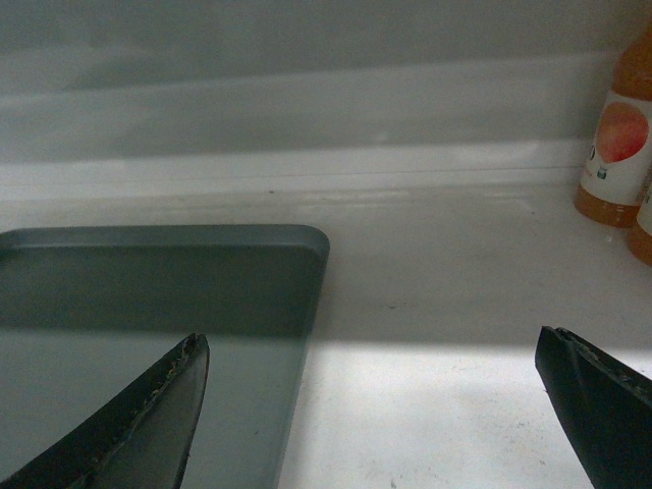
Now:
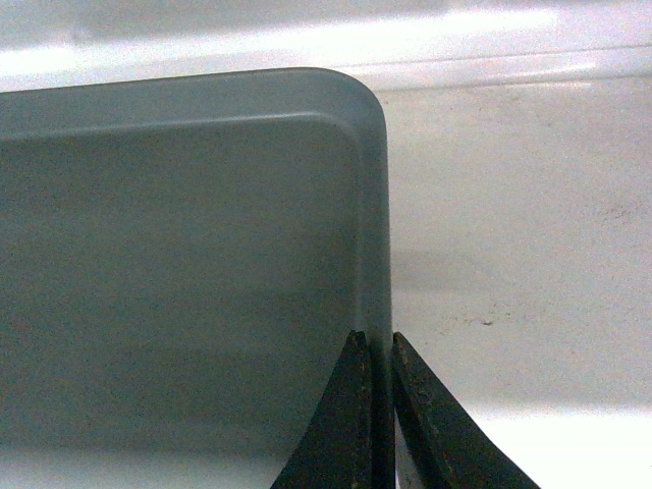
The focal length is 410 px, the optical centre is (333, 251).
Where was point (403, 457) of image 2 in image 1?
on the gripper
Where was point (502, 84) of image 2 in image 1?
[428, 188]
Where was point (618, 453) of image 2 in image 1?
[448, 363]
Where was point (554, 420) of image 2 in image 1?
[418, 350]
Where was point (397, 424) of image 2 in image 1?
on the gripper
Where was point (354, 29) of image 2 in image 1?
[333, 154]
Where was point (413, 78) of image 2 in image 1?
[372, 184]
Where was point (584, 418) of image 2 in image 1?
[434, 349]
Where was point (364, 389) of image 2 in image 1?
on the gripper
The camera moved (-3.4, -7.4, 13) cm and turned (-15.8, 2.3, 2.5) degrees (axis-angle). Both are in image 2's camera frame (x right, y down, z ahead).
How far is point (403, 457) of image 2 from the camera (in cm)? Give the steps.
Same point in image 1: it moves with the camera, so can't triangulate
Estimated depth ~ 7.6 cm
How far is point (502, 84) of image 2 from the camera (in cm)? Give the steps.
Same point in image 1: (428, 188)
Lens distortion: small
Without the rotation = (428, 188) rotated by (15.8, -2.3, -2.5) degrees = (413, 61)
Shift in x = 413 - 502 = -89 px
Pixels from centre = 413 - 333 = 80 px
Depth = (focal length * move right - pixels from centre * move ahead) / shift = (410 * (-3.4) - 80 * 13) / (-89) = (-1394 - 1040) / (-89) = -2434 / (-89) = 27.3 cm
